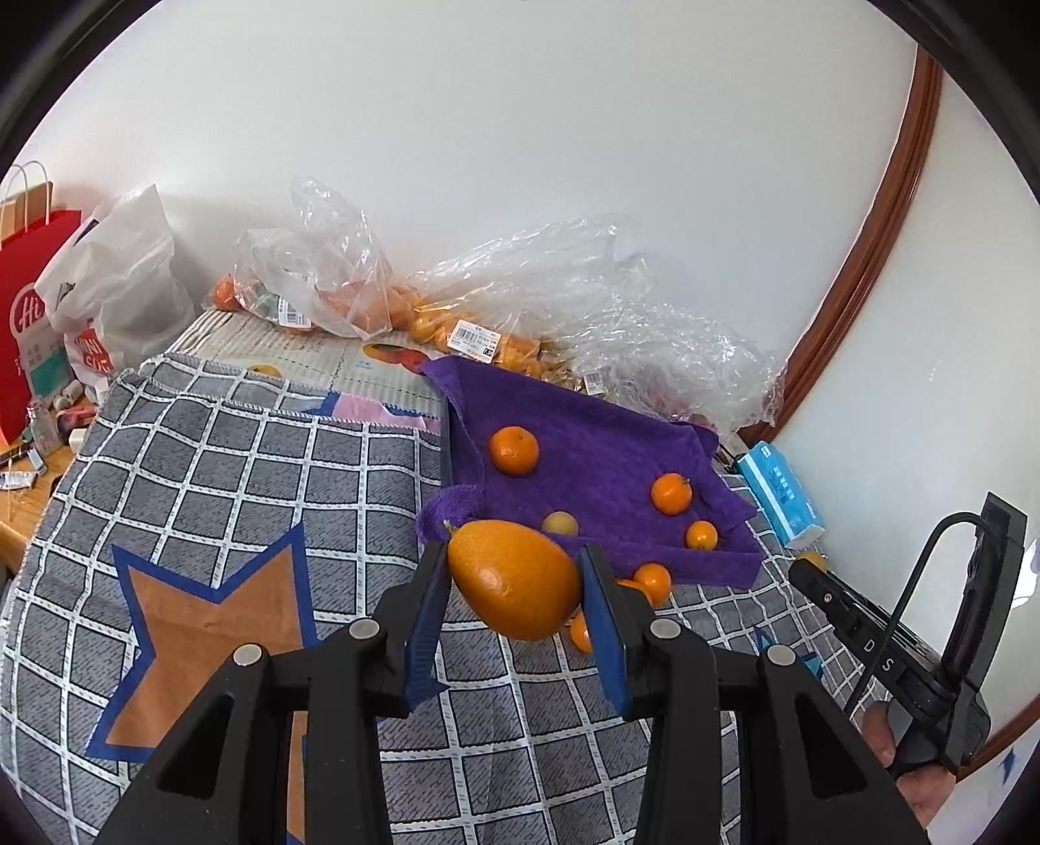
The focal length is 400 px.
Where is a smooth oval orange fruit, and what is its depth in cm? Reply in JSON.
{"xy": [514, 576], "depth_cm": 10.1}
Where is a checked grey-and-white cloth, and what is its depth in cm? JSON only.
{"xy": [196, 465], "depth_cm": 20.8}
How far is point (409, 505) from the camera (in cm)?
26.2
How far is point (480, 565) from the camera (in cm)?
10.3
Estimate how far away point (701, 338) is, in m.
0.405
